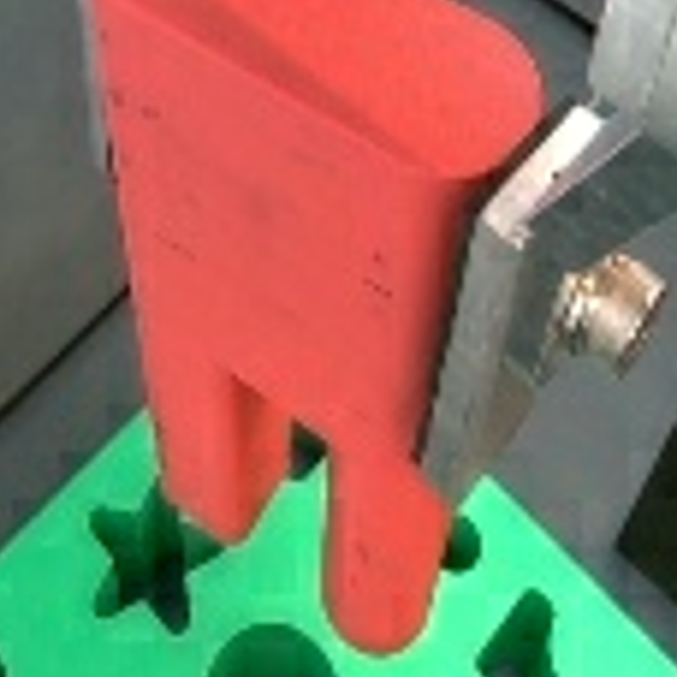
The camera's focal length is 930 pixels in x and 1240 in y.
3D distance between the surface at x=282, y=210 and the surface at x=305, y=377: 2.6 centimeters
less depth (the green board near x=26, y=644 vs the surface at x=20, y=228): the green board near x=26, y=644
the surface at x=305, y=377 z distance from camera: 15.3 centimeters
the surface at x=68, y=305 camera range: 46.2 centimeters
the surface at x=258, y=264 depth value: 14.5 centimeters
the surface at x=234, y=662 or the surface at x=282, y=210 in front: the surface at x=282, y=210
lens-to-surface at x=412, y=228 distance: 12.3 centimeters
